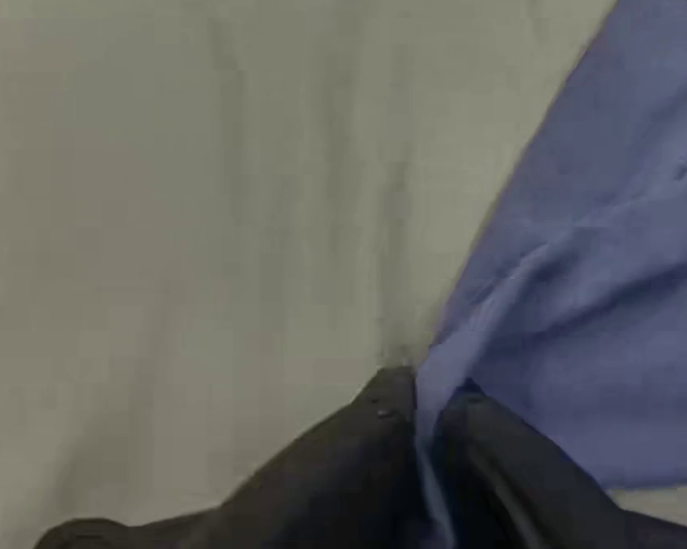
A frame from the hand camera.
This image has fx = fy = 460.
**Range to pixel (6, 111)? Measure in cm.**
24.9 centimeters

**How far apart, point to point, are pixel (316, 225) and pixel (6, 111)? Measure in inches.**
9.2 inches

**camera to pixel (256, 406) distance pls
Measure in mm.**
175 millimeters

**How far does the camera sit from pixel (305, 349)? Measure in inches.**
7.2 inches

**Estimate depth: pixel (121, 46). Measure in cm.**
26.0 centimeters

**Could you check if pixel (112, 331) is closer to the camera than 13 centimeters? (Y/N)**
N

